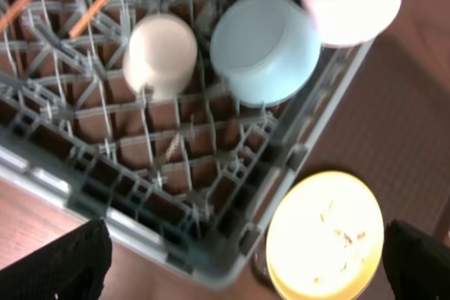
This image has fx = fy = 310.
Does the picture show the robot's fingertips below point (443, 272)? no
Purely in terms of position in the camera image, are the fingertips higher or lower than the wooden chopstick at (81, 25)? lower
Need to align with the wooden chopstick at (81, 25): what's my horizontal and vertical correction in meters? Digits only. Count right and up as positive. [-0.169, +0.026]
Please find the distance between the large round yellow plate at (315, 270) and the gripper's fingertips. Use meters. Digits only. 0.386
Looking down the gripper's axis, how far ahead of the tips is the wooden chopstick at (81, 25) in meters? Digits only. 0.262
